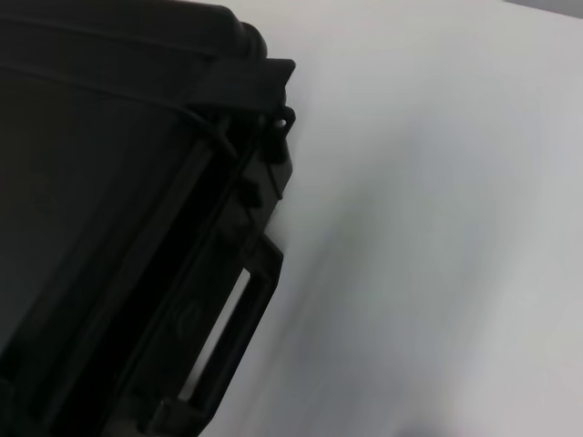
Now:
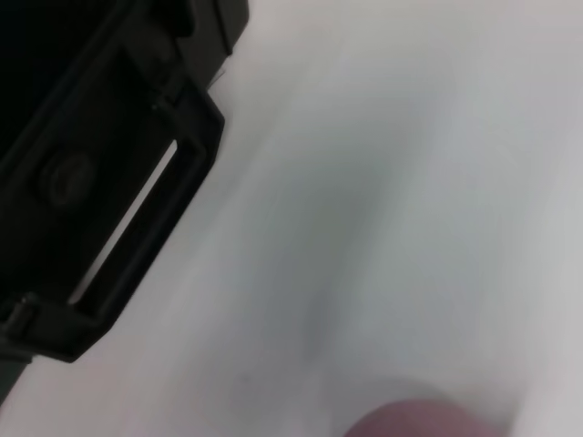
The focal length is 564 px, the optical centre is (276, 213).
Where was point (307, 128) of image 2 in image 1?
[343, 251]
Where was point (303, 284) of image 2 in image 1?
[351, 372]
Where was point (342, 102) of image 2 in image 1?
[367, 229]
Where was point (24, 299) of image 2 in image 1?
[162, 402]
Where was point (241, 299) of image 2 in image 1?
[306, 387]
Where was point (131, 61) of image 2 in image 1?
[223, 234]
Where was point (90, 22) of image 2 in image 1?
[200, 219]
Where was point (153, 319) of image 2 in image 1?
[241, 406]
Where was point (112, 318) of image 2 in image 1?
[214, 409]
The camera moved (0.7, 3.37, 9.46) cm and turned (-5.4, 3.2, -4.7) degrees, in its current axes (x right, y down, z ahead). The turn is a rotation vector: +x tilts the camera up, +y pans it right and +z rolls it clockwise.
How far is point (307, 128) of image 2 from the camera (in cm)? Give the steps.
In image 1: (343, 251)
Lens distortion: small
Without the rotation = (343, 251) rotated by (5.4, -3.2, 4.7) degrees = (310, 202)
Shift in y = 202 - 128 = 74 px
Pixels from centre = 202 - 213 = -11 px
Depth = (focal length · move down - pixels from centre · move ahead) / shift = (564 · 3.37 - (-11) · 9.46) / 74 = (1900.68 - (-104.06)) / 74 = 2004.74 / 74 = 27.1 cm
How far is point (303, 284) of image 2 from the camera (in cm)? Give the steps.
In image 1: (351, 372)
Lens distortion: small
Without the rotation = (351, 372) rotated by (5.4, -3.2, 4.7) degrees = (307, 319)
Shift in y = 319 - 284 = 35 px
Pixels from centre = 319 - 213 = 106 px
Depth = (focal length · move down - pixels from centre · move ahead) / shift = (564 · 3.37 - 106 · 9.46) / 35 = (1900.68 - 1002.76) / 35 = 897.92 / 35 = 25.7 cm
